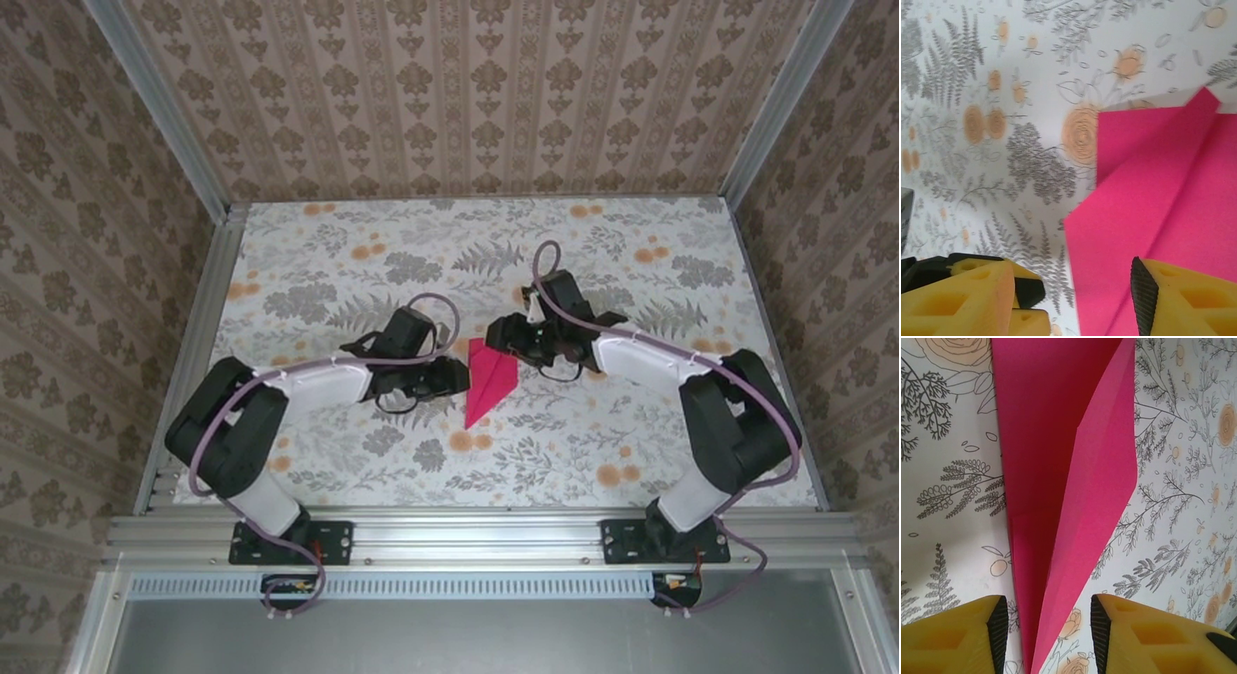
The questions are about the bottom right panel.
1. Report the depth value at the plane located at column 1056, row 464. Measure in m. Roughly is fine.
I'd estimate 0.13 m.
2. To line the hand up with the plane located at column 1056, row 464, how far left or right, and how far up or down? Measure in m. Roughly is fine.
You'd go 0.00 m to the right and 0.03 m up.
